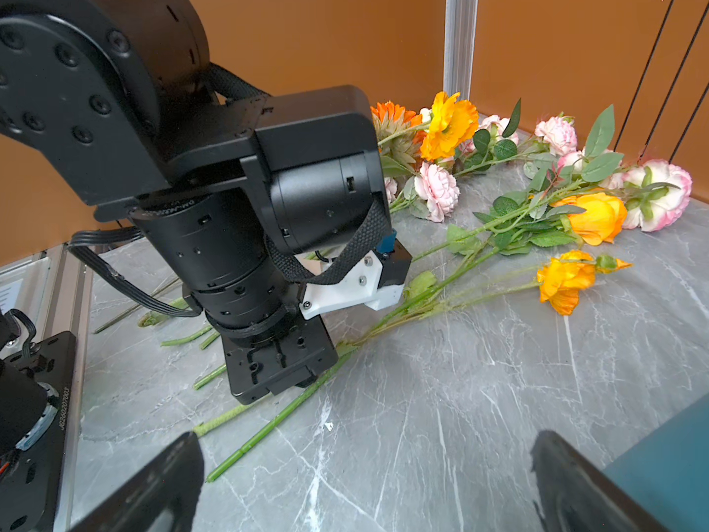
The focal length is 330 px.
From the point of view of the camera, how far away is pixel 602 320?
0.309 m

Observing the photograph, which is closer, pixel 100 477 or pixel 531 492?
pixel 531 492

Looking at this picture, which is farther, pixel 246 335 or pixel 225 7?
pixel 225 7

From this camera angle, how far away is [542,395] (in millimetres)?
272

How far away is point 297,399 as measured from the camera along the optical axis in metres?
0.300

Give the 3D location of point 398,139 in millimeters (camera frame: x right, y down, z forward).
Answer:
(57, -154, 422)

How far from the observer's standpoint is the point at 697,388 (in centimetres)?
25.7

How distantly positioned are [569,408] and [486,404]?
63 mm

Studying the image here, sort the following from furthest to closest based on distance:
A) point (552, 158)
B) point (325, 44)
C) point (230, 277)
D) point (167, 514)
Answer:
point (325, 44)
point (552, 158)
point (230, 277)
point (167, 514)

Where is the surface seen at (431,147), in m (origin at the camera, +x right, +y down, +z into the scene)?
(0.079, -0.113, 0.333)

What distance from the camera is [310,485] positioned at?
0.839 ft

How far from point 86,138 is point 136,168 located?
0.016 m

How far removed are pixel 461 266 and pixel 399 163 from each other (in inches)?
6.39

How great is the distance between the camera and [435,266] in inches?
15.36

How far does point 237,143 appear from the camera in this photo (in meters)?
0.133

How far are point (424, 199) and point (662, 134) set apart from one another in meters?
0.345

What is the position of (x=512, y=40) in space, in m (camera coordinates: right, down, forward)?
(0.282, -0.377, 0.570)

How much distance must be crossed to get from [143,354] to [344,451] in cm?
24.2

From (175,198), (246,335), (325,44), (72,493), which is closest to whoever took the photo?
(175,198)

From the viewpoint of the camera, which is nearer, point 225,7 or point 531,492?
point 531,492

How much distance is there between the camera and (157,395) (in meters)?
0.330

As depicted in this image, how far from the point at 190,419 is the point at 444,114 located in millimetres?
355

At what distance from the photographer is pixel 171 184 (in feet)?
0.432
